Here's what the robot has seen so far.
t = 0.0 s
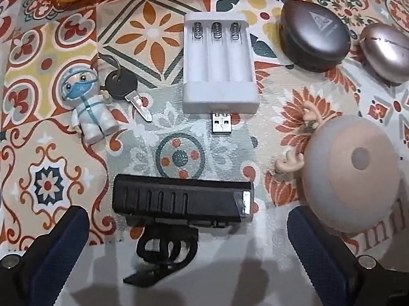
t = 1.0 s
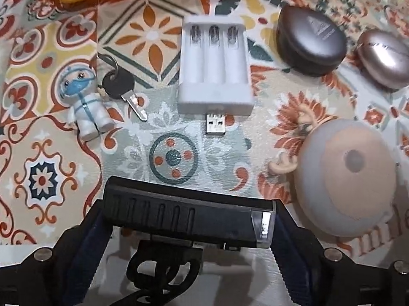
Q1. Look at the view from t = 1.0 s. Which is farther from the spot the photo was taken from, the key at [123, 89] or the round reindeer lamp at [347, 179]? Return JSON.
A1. {"value": "key"}

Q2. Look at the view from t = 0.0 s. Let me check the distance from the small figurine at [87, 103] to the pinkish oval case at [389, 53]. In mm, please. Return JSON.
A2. {"value_mm": 223}

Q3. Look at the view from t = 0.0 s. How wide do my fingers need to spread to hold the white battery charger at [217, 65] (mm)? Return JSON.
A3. {"value_mm": 47}

